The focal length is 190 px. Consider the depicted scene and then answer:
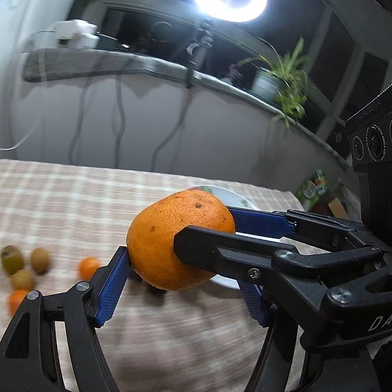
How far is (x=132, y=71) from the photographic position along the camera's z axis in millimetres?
327

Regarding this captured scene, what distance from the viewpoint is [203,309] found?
17.8cm

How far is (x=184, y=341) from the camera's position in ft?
0.464

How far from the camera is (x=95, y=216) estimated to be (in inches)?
8.48

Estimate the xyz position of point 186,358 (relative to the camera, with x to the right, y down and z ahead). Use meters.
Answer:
(-0.006, 0.157, 0.127)

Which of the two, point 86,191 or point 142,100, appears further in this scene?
point 142,100

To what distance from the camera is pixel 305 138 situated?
2.082 ft

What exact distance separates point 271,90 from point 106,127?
52.8 cm

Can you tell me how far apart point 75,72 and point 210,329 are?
0.521 m

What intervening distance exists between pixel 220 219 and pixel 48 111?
1.594ft

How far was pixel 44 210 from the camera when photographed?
18.2 centimetres

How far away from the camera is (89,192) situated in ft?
0.784

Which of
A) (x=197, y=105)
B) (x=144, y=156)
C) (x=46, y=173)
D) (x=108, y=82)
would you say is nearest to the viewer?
(x=46, y=173)

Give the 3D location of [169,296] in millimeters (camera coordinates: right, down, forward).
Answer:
(-27, 109, 178)

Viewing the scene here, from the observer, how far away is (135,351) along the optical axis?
0.117 meters

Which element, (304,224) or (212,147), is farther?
(212,147)

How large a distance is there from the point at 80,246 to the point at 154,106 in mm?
370
